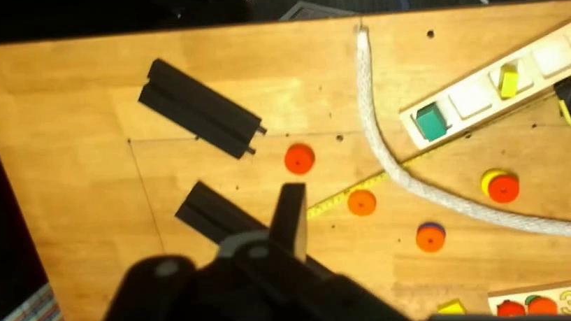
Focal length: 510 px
Which one is farther, camera-wise: the spot at pixel (244, 33) or the spot at pixel (68, 28)?
The spot at pixel (68, 28).
From the camera, how far is the spot at pixel (444, 126)?
23.2 inches.
distance camera the spot at pixel (113, 51)
27.7 inches.
